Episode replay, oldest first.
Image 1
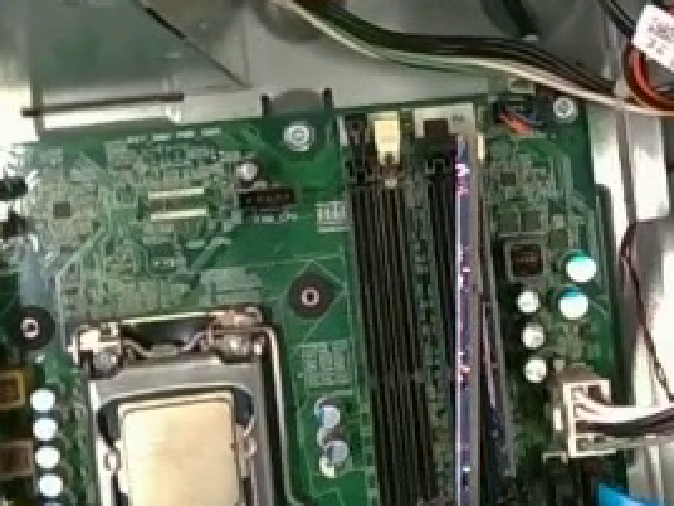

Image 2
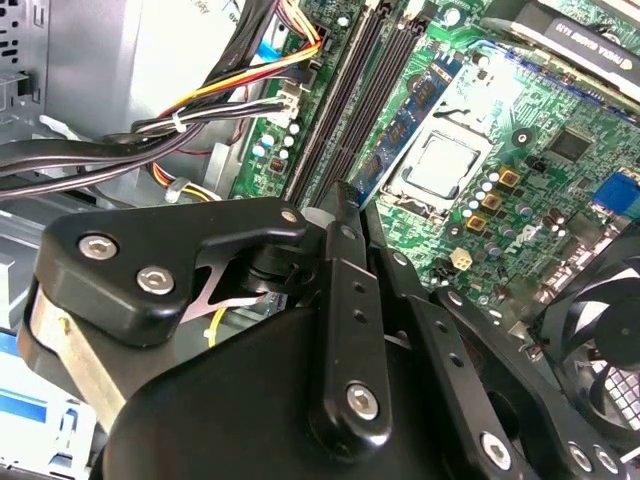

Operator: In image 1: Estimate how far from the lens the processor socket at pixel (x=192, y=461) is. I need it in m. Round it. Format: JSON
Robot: {"value_m": 0.27}
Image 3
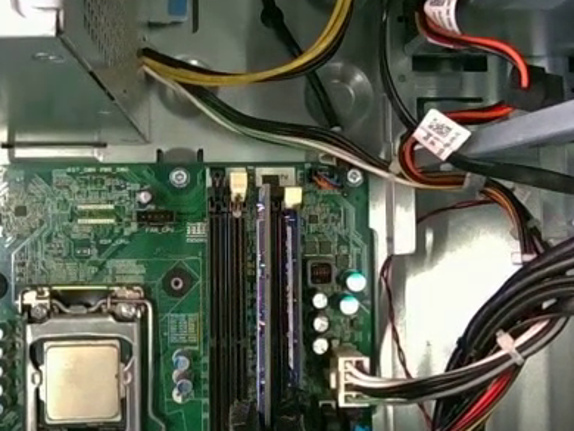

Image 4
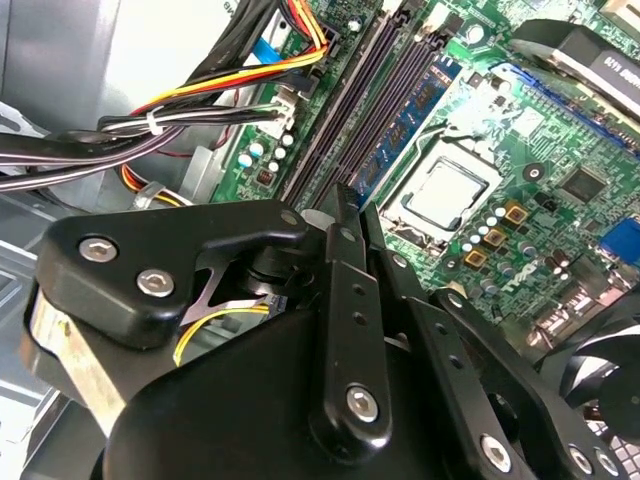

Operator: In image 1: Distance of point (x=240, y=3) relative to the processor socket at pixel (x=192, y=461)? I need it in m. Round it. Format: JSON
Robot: {"value_m": 0.13}
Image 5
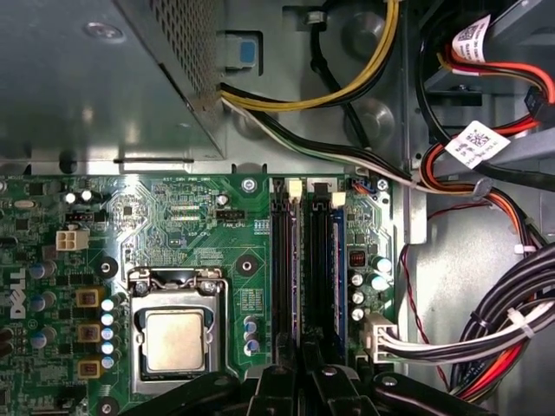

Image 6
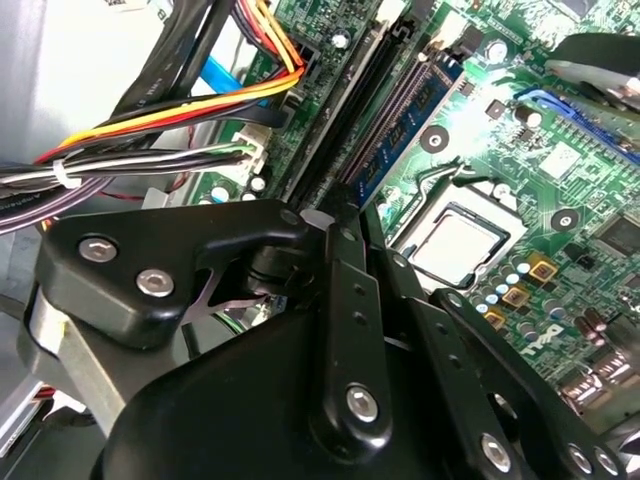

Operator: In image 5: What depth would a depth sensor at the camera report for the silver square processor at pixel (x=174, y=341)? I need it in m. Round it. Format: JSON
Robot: {"value_m": 0.18}
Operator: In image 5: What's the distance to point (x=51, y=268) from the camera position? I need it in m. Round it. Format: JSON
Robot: {"value_m": 0.18}
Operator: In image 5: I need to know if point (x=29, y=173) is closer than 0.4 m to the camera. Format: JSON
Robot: {"value": true}
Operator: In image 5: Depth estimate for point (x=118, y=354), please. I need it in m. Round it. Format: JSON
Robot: {"value_m": 0.18}
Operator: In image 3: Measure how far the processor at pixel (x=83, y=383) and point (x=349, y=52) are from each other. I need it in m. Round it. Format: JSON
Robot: {"value_m": 0.18}
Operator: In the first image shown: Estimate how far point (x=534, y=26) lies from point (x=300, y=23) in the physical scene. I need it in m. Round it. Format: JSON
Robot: {"value_m": 0.07}
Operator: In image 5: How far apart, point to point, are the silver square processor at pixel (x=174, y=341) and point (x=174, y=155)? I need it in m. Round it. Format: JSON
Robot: {"value_m": 0.10}
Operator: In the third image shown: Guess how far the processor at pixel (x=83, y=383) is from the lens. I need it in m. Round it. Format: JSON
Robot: {"value_m": 0.23}
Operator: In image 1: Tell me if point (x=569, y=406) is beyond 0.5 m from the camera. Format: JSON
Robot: {"value": false}
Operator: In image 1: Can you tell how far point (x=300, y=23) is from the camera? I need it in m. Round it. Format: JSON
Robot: {"value_m": 0.28}
